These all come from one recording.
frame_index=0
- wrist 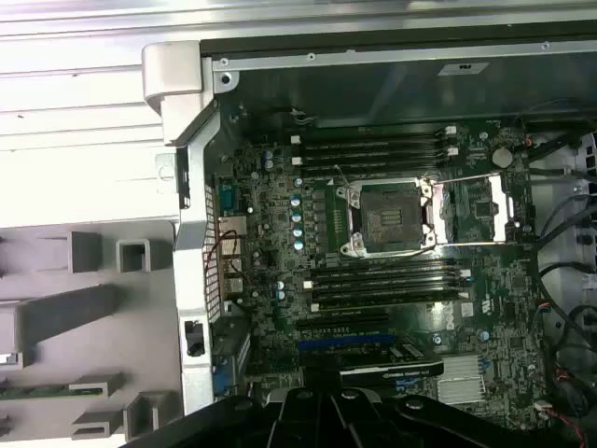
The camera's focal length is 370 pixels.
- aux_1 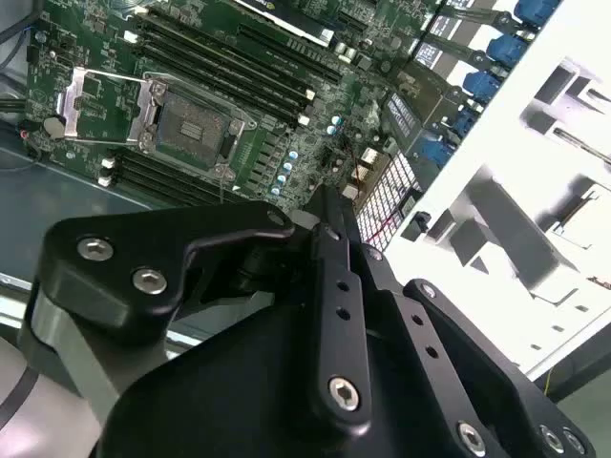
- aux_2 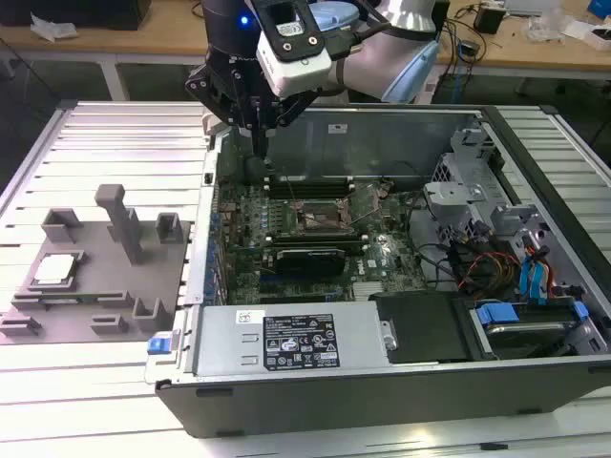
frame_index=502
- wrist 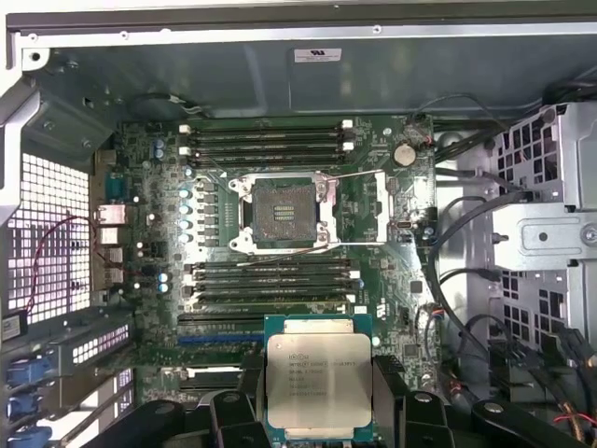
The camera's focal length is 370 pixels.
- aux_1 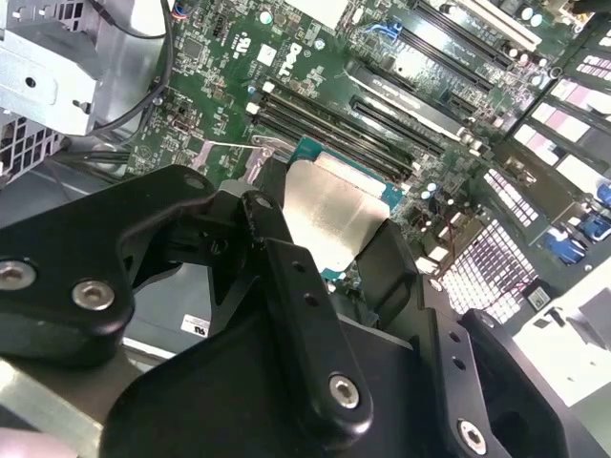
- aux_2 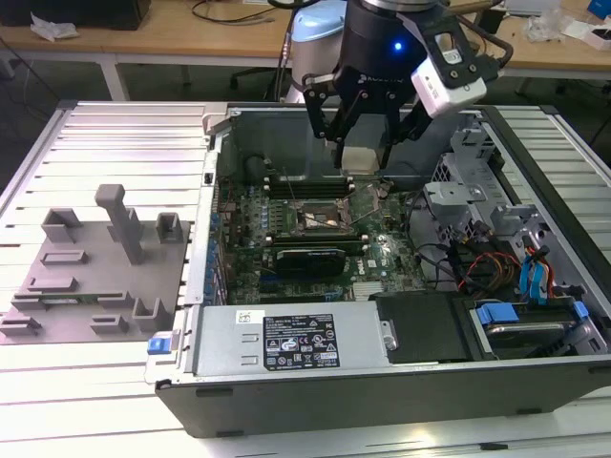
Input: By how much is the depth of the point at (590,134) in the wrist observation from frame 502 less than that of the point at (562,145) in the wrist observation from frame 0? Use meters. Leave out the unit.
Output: 0.107
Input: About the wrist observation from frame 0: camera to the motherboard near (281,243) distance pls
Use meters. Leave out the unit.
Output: 0.357
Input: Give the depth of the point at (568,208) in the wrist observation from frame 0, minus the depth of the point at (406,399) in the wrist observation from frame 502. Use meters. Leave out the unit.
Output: 0.267
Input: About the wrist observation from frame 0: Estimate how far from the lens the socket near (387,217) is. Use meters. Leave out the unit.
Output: 0.358
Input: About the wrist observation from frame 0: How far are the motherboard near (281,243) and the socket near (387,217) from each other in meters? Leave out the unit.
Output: 0.106
